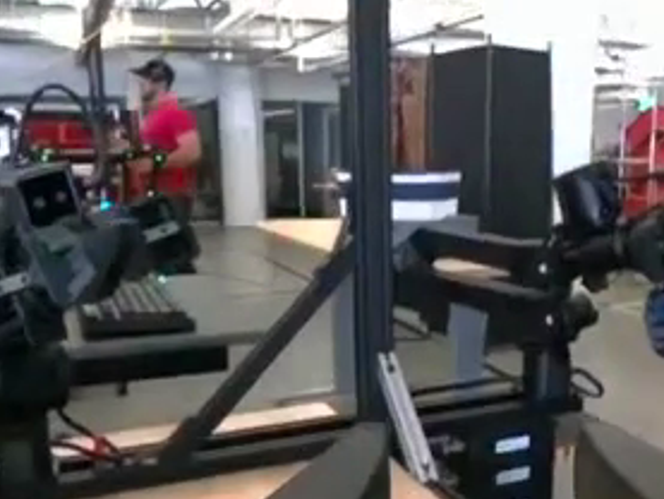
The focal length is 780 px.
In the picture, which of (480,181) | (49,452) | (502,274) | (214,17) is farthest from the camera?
(214,17)

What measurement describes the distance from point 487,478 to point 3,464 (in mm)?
516

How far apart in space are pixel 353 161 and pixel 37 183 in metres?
0.311

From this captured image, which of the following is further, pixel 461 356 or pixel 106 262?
pixel 461 356

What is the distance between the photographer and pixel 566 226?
89.6cm

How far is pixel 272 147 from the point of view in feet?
17.923

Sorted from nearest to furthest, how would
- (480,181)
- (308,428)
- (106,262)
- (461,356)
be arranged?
(106,262), (308,428), (461,356), (480,181)

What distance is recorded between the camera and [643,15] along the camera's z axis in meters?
5.157

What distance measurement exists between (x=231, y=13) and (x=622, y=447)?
573.7cm

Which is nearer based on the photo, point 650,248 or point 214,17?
point 650,248

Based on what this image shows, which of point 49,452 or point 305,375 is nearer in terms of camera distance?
point 49,452

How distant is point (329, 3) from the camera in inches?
221.63

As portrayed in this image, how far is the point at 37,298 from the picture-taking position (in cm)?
63.0

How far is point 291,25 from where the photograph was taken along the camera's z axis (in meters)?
5.570

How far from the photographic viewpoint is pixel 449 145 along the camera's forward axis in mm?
3936

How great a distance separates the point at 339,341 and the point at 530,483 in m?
0.297

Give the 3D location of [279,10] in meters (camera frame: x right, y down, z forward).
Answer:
(-0.343, -1.631, 5.583)

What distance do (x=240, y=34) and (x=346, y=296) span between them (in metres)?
4.973

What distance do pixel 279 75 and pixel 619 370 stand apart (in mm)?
3033

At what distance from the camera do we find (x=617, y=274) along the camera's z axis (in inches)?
33.43

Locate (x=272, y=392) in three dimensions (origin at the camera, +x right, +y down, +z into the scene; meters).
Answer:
(-0.076, 0.186, 1.011)

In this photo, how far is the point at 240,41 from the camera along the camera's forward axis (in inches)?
219.19

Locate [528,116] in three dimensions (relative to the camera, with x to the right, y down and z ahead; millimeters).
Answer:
(1033, -691, 4044)
